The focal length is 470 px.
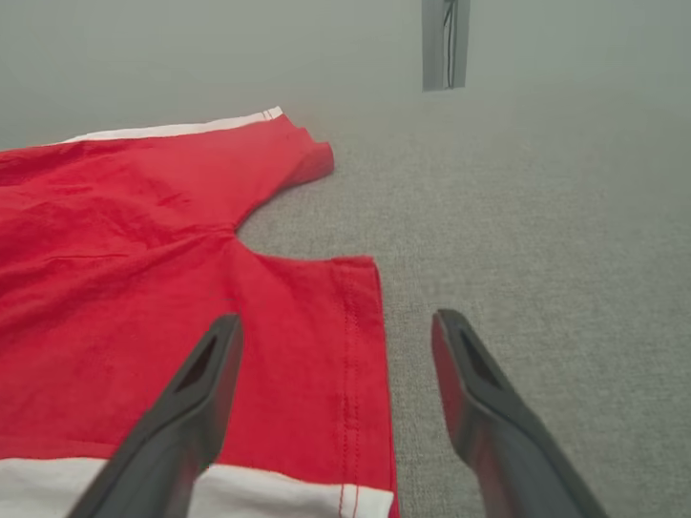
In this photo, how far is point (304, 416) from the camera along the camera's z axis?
7.20 inches

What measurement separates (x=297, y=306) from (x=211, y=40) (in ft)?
2.130

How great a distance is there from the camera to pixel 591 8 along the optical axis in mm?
714

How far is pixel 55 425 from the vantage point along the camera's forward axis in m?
0.189

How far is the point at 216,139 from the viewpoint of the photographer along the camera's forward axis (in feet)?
1.269

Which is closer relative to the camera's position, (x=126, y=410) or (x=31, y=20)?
(x=126, y=410)

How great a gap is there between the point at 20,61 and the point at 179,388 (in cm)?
89.7

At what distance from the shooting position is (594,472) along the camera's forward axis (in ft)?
0.530

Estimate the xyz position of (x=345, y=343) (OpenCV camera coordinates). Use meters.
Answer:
(0.000, 0.038, 0.206)

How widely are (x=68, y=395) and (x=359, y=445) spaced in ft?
0.429

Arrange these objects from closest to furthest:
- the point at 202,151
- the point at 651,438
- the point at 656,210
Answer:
the point at 651,438
the point at 656,210
the point at 202,151

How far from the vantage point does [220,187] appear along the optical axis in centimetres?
31.3

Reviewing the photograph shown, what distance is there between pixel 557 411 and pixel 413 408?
5.4 centimetres

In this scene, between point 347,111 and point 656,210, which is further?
point 347,111

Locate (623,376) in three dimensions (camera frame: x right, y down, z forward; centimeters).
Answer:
(11.0, 4.7, 18.6)

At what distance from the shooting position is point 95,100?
31.03 inches

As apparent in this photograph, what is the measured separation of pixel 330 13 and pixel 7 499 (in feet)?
2.364

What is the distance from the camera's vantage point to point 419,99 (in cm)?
44.8

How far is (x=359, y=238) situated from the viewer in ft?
0.883

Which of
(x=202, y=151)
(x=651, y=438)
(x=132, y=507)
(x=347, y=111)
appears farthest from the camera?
(x=347, y=111)

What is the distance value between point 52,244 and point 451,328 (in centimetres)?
26.9

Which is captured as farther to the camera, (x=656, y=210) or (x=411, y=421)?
(x=656, y=210)

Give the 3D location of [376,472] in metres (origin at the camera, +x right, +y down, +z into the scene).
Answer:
(0.011, 0.076, 0.163)
